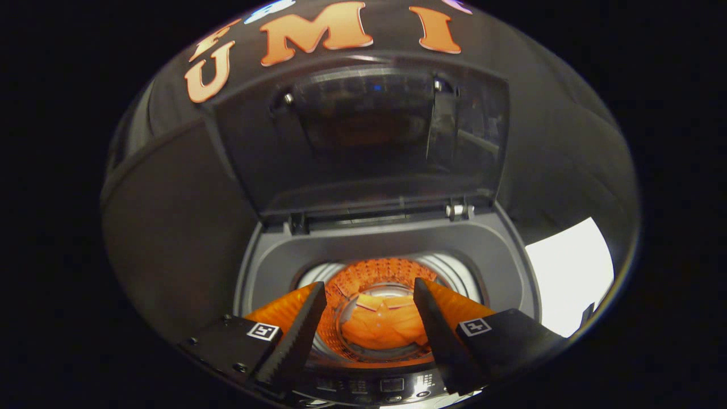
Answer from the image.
What's the camera depth reading for the top-loading washing machine seen at (500, 250), in cm? approx. 23.0 centimetres
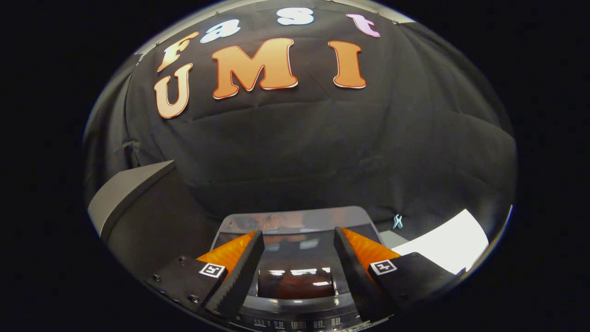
What's the camera depth reading for the small pale clip seen at (397, 221), in cm? approx. 100.4 centimetres
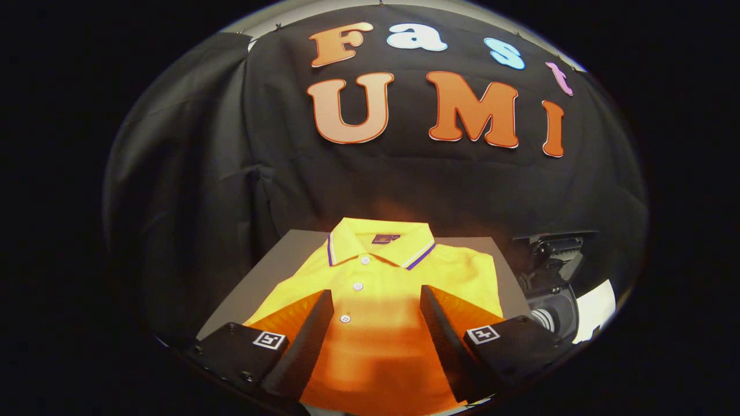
What's the camera depth reading for the spot at pixel (480, 199), in cm? approx. 66.6 centimetres
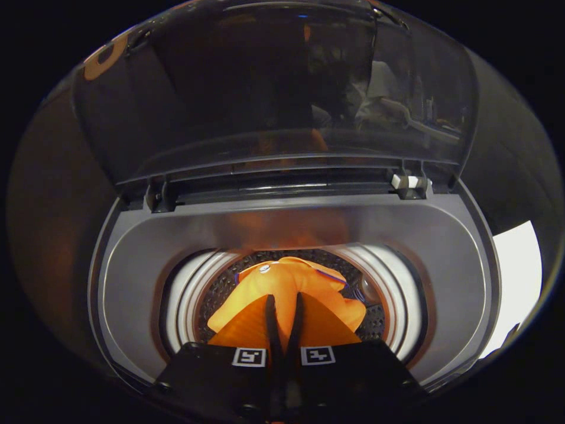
What's the camera depth reading for the spot at pixel (245, 321), in cm? approx. 9.3 centimetres
